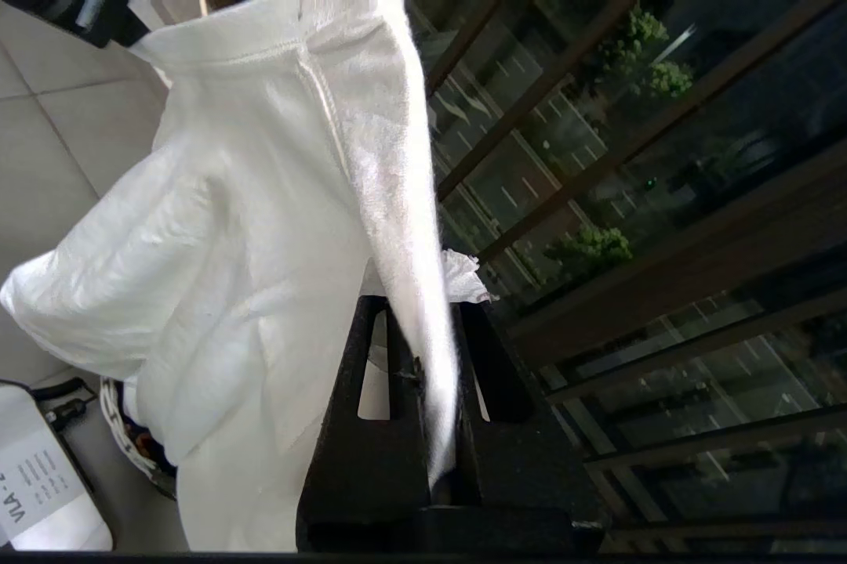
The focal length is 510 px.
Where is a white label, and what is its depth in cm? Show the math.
Location: (27, 482)
Endpoints: (2, 448), (43, 518)
Span in pixels = sqrt((43 - 2)**2 + (518 - 448)**2) = 81 px
Physical span ~ 9.2 cm
Depth = focal length * physical span / span in pixels = 510 * 9.2 / 81 = 57.9 cm
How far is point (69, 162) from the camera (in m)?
1.068
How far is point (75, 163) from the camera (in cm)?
107.4
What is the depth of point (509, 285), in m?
0.855
